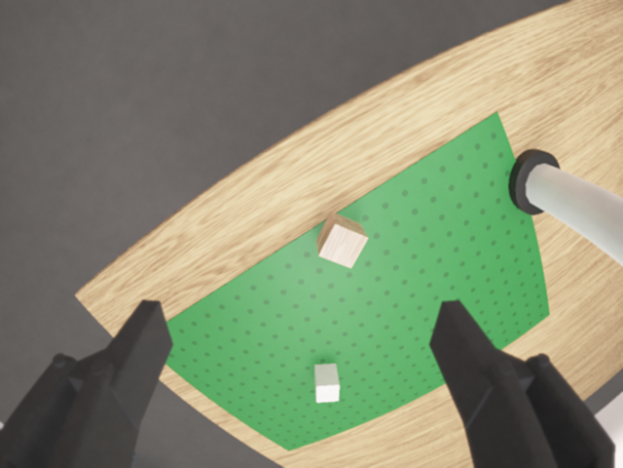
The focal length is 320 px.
What's the distance to the block @ x=341, y=240 from the camera position?

33.7 centimetres

What's the distance to the surface at x=348, y=121 from the camera position?

32.8 centimetres

What's the distance to the surface at x=315, y=31 from the camera position?

96.6 centimetres

What's the distance to the surface at x=180, y=228 from the camera position?

36.6 centimetres

